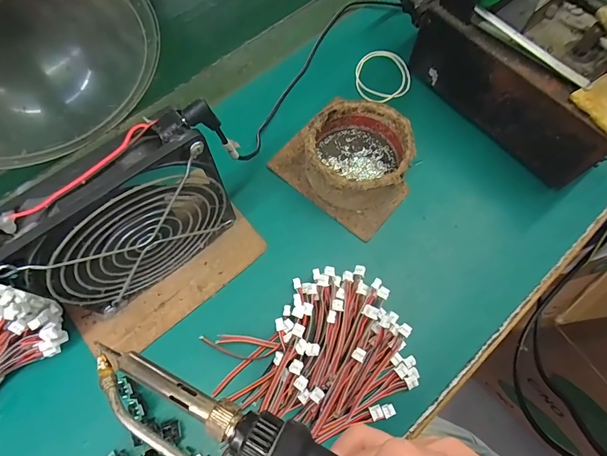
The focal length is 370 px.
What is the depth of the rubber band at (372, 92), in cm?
36.0
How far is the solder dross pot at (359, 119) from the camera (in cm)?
30.3
